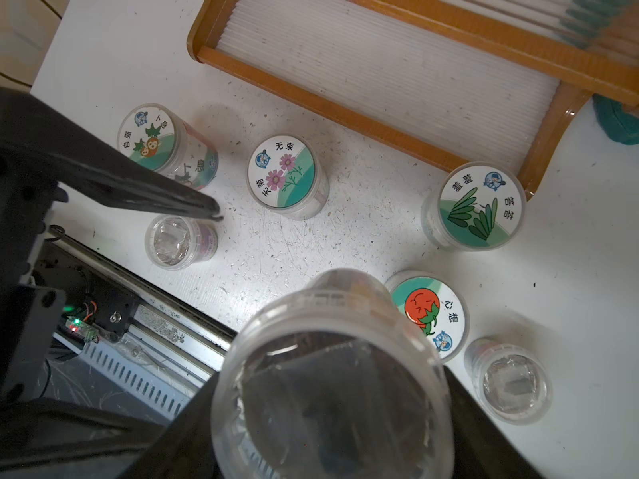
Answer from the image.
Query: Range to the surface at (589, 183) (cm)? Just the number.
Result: 32.1
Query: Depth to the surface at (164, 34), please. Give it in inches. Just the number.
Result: 17.2
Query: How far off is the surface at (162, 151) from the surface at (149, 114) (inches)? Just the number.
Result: 2.0
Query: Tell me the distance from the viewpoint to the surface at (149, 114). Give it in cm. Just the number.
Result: 33.2
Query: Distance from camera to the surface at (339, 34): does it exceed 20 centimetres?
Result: yes
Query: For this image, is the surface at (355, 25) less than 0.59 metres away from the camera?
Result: yes
